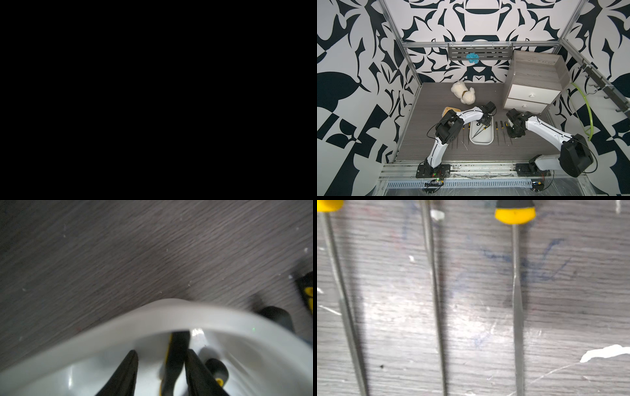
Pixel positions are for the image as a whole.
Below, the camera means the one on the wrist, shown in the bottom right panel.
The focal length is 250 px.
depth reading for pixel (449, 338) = 14.0 cm
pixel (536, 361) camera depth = 13.6 cm
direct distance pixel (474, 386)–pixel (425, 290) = 5.9 cm
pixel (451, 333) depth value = 13.9 cm
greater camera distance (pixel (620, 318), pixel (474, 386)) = pixel (474, 386)
